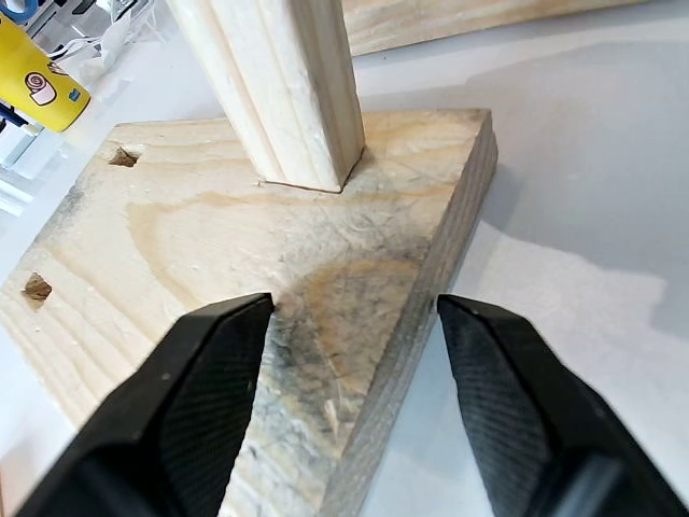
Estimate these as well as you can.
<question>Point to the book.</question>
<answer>No book in this image.</answer>
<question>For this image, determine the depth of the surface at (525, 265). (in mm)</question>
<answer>113</answer>
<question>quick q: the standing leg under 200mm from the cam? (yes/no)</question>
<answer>Yes.</answer>
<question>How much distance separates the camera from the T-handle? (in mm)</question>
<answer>No T-handle in view.</answer>
